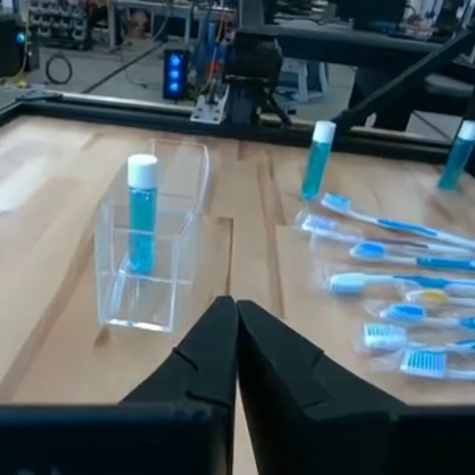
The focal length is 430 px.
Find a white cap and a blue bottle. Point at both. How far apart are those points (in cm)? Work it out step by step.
White cap: at (141, 162), depth ≈ 34.5 cm
Blue bottle: at (322, 136), depth ≈ 54.1 cm
Difference across the image ≈ 21.6 cm
Depth difference = 54.1 - 34.5 = 19.6 cm
Straight-line distance = √(difference across the image² + depth difference²) = √(21.6² + 19.6²) = 29.2 cm
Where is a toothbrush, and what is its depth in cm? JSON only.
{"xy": [370, 251], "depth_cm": 44.7}
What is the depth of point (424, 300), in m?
0.377
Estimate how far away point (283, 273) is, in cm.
40.8
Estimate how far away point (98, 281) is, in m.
0.374
